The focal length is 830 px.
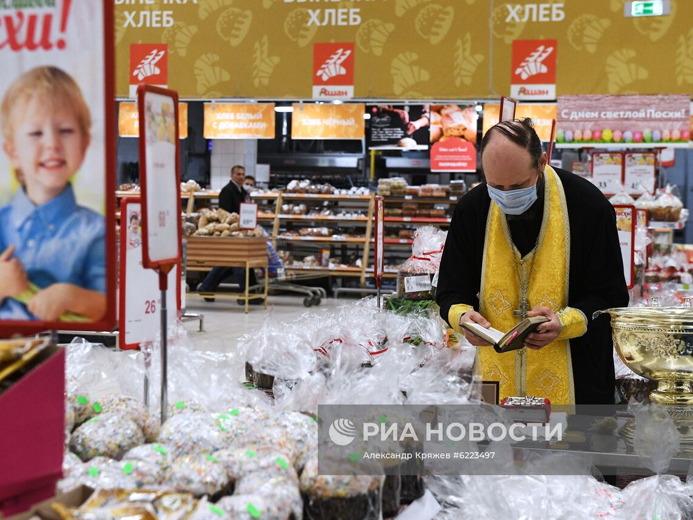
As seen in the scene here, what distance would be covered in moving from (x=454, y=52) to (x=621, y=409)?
5.61 meters

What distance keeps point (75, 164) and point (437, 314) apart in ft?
7.93

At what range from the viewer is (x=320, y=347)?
2.38m

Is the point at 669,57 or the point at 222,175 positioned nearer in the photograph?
the point at 669,57

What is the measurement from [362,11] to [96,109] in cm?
665

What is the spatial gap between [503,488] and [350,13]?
6.46 m

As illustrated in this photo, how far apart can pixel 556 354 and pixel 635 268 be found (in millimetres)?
2300

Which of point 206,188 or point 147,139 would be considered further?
point 206,188

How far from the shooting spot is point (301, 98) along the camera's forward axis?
786 centimetres

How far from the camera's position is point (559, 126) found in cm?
684

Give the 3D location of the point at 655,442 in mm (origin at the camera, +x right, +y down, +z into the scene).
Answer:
(631, 372, 1726)

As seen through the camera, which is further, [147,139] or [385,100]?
[385,100]

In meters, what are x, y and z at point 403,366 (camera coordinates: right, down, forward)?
(0.12, 0.23, 1.81)

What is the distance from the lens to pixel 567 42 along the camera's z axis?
729cm

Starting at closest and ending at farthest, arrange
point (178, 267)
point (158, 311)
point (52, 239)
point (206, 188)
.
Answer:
1. point (52, 239)
2. point (178, 267)
3. point (158, 311)
4. point (206, 188)

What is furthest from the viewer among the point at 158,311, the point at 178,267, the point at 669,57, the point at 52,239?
the point at 669,57

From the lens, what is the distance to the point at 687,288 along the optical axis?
6.72 metres

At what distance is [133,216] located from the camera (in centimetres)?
221

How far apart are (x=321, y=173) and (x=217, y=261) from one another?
17.5ft

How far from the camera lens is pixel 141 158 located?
132 centimetres

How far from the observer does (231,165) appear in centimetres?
1607

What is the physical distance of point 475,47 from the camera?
24.3ft

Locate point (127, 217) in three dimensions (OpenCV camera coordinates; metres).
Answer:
(-0.57, -0.11, 2.16)
